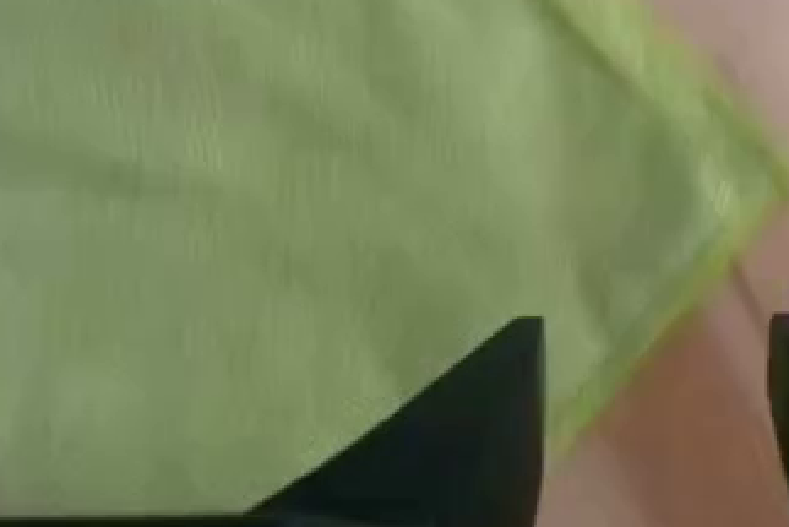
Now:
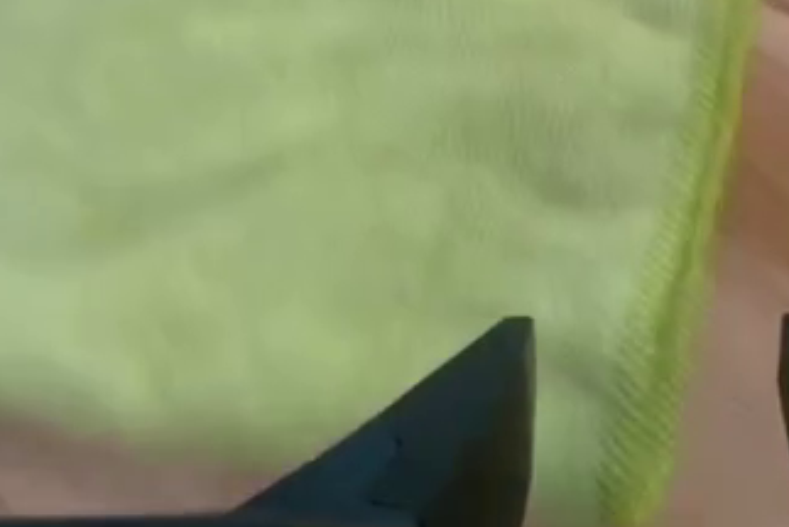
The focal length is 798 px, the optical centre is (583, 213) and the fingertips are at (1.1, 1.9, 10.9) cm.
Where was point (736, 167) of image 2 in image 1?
[625, 390]
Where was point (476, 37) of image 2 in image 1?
[446, 203]
